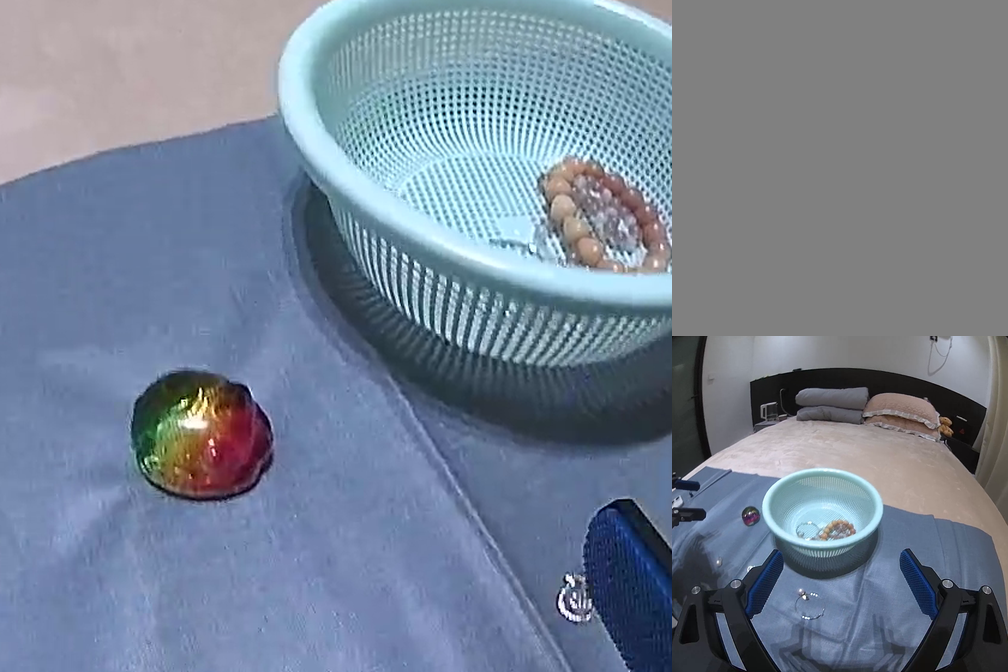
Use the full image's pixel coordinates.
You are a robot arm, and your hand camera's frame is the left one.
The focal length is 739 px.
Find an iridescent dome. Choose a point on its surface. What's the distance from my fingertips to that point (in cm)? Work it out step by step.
Where the fingertips would meet: pixel (281, 492), depth ≈ 13.1 cm
Iridescent dome: pixel (201, 437), depth ≈ 22.8 cm
Ahead = object depth − fingertip depth = 22.8 − 13.1 = 9.7 cm
Right of the fingertips ≈ -2.5 cm
Down from the fingertips ≈ 0.8 cm
Total distance = √(ahead² + right² + down²) = √(9.7² + (-2.5)² + 0.8²) = 10.0 cm
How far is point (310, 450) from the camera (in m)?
0.245
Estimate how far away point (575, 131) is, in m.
0.340
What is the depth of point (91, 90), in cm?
37.9
